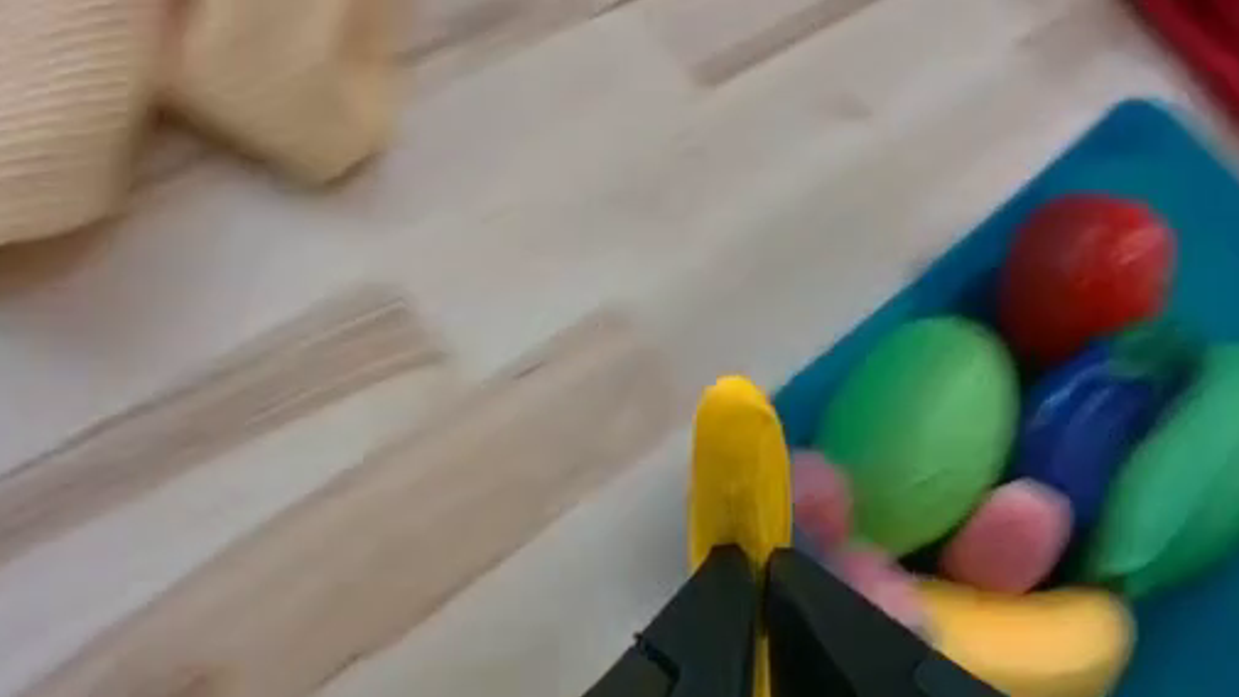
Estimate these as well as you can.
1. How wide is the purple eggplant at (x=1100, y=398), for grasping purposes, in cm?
3.3 centimeters
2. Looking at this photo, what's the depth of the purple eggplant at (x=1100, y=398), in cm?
23.0 centimeters
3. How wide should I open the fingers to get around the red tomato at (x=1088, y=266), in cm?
5.4 centimeters
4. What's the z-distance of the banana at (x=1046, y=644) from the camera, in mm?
208 millimeters
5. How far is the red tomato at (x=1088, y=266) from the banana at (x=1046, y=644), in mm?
113 millimeters
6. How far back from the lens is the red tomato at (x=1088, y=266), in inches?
9.3 inches
